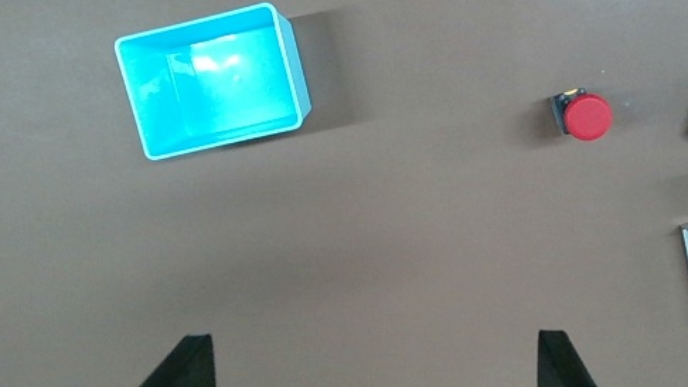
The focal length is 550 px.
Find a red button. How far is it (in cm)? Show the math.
Location: (586, 116)
Edge pixels: (564, 116), (612, 116)
Span in the image = 612 − 564 = 48 px
Physical span ≈ 3.9 cm
Depth = focal length × physical span / span in the image = 550 × 3.9 / 48 = 44.7 cm
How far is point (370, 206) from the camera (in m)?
0.55
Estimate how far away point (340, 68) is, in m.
0.53
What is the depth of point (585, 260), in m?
0.55
